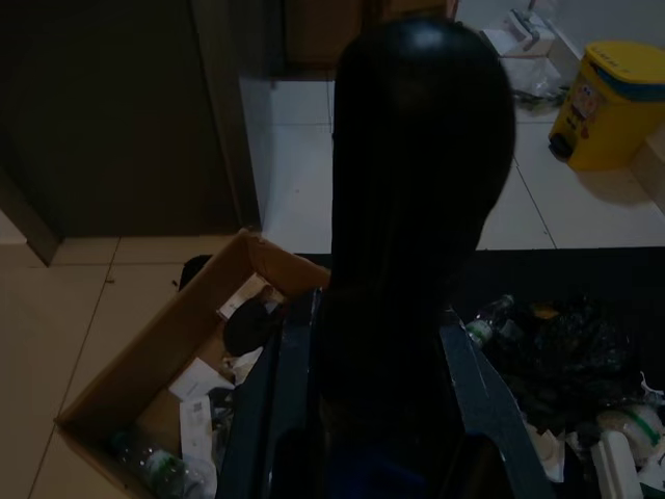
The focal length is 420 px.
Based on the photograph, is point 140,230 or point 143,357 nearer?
point 143,357

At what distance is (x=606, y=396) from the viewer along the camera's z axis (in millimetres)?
560

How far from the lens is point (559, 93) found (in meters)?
1.112

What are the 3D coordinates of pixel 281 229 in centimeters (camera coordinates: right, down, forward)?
(-11.1, -4.5, 85.3)

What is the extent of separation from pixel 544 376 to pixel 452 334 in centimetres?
59.3

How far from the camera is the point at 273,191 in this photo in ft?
3.023

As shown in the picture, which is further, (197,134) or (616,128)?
(616,128)

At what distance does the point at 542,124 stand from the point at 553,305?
0.641 meters

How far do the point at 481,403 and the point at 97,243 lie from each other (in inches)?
35.73

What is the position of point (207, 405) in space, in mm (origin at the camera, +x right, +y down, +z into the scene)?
(-174, 210, 557)

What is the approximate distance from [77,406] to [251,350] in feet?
0.742

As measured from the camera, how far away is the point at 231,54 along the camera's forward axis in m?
0.550

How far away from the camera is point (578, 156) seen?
3.177ft

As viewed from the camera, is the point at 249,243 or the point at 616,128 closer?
the point at 249,243

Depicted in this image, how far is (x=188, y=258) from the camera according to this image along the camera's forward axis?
79.6 centimetres

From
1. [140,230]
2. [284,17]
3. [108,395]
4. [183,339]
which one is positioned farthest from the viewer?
[284,17]

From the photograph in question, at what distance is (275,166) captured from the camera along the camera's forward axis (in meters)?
0.972

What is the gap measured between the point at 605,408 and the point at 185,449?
578mm

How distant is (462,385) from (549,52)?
1531mm

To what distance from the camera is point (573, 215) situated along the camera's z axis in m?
0.895

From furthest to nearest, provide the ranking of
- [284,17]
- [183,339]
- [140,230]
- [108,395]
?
[284,17], [140,230], [183,339], [108,395]

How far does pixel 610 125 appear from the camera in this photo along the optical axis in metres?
0.894

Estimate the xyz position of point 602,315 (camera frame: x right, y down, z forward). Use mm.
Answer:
(403, 97, 619)
